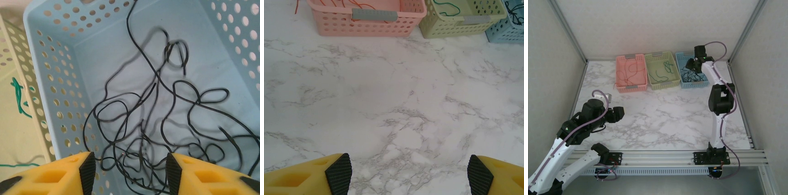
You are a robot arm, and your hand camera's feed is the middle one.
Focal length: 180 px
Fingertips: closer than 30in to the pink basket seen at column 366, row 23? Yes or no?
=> yes
